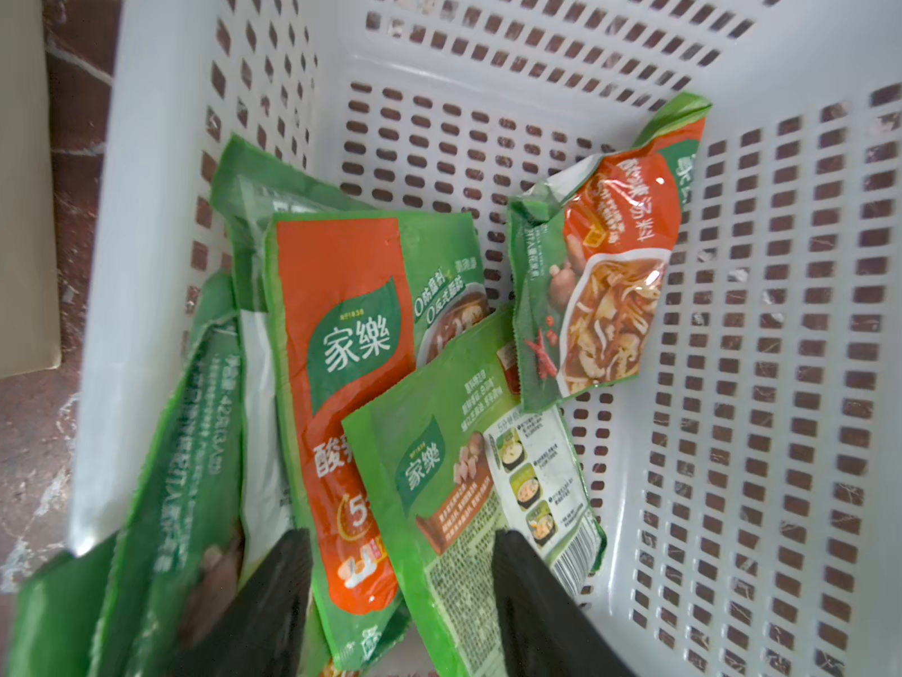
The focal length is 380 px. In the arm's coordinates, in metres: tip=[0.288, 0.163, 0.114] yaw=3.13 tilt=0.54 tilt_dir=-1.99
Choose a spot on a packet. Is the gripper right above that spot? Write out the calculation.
Packet: pixel (596, 224)
Where the gripper would land: (379, 497)
Gap right in the image: about 0.117 m
Gap up in the image: about 0.107 m
Image right, in the arm's axes = (cos(yaw), sin(yaw)) = (cos(3.13), sin(3.13)) = (-1.000, 0.012)
Image up, in the arm's axes = (-sin(yaw), cos(yaw)) = (-0.012, -1.000)
Move = gap right * image right + gap up * image up = 0.117 * (-1.000, 0.012) + 0.107 * (-0.012, -1.000) = (-0.118, -0.106) m
New position = tip + move = (0.288, 0.163) + (-0.118, -0.106) = (0.170, 0.057) m
Distance to move = sqrt((-0.118)^2 + (-0.106)^2) = 0.159 m
Lined up (within 0.02 m)? 0.159 >= 0.02, so no
